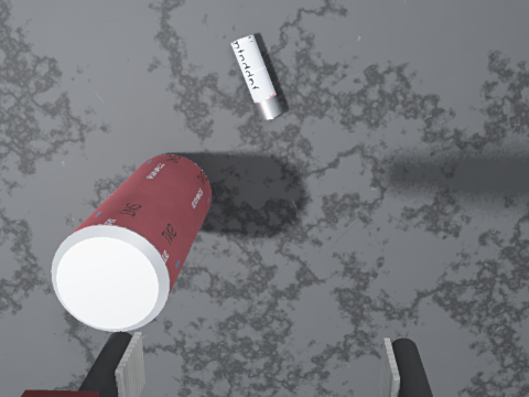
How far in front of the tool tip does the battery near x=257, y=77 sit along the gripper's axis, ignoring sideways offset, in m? Only counting the approach direction, the battery near x=257, y=77 is forward of the fingertip plane by 0.197 m.
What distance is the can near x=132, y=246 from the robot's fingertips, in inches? Straight-line range from the fingertips to the can near x=132, y=246: 3.9 in.
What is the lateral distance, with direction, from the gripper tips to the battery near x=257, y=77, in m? Taken left-right from the claw, the battery near x=257, y=77 is located 0.015 m left.
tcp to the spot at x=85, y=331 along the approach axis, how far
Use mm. For the fingertips to be even with the spot at x=85, y=331, the arm must advance 211 mm.
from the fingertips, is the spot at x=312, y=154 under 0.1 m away nope
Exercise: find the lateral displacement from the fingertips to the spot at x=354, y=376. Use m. Measured sideways from the fingers, the position of the spot at x=354, y=376 is 0.051 m right.
